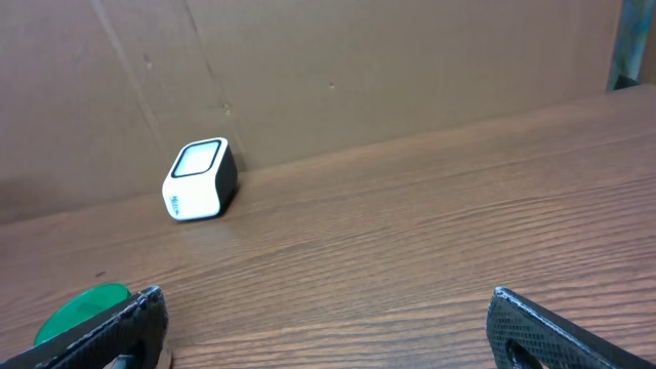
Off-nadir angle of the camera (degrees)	62 deg
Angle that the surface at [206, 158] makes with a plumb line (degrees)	75 deg
